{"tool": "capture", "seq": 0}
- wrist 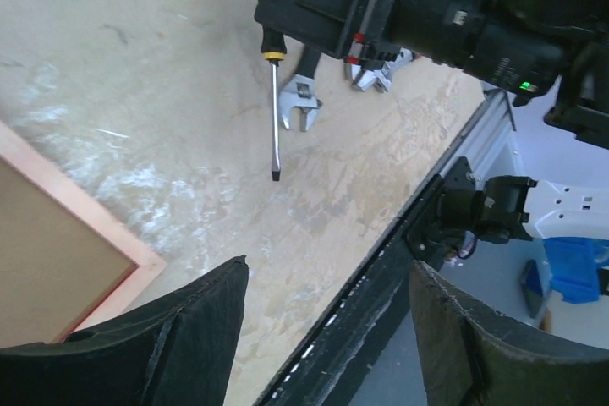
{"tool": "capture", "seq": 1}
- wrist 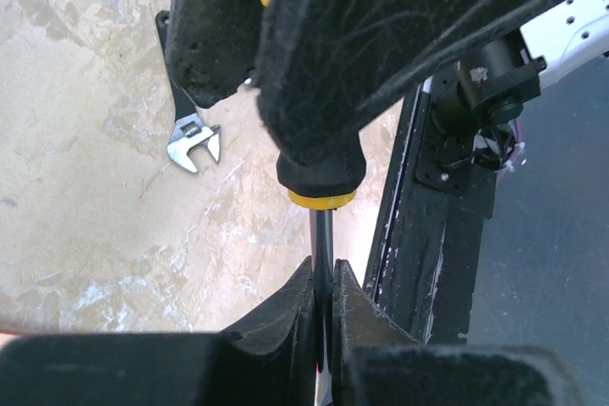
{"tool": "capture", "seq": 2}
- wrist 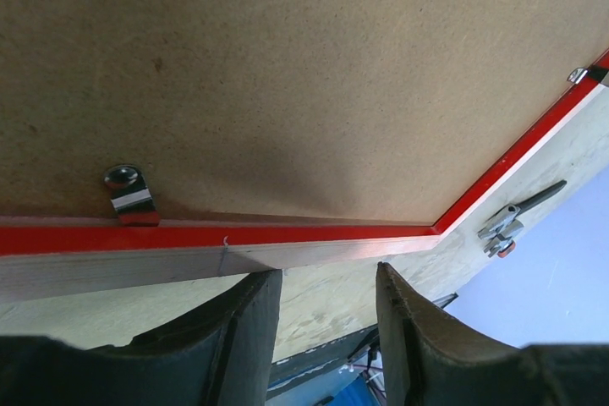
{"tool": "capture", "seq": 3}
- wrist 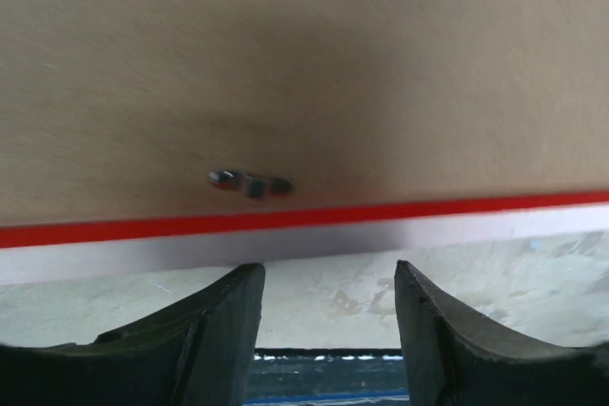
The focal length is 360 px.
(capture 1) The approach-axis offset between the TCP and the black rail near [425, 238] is 17.2 centimeters.
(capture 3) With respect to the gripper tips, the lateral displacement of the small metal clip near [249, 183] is 2.5 centimeters to the left.
